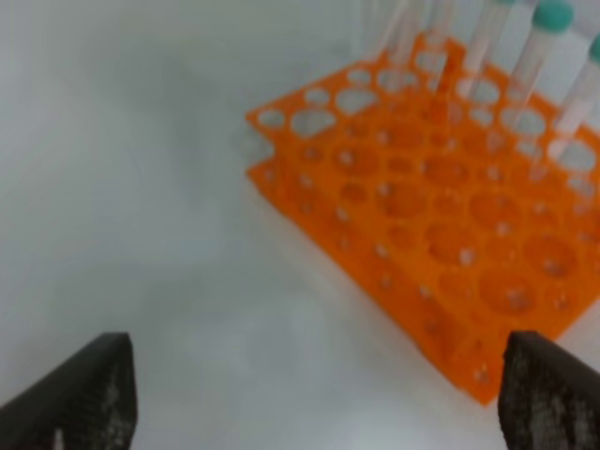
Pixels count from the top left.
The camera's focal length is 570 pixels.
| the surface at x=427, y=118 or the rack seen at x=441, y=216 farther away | the surface at x=427, y=118 |
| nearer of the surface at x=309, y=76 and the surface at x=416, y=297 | the surface at x=416, y=297 |
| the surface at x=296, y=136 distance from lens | 0.342 m |
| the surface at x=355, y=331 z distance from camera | 0.322 m |
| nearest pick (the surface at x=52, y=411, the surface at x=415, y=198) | the surface at x=52, y=411 |
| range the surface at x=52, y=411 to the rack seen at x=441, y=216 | 0.259 m |
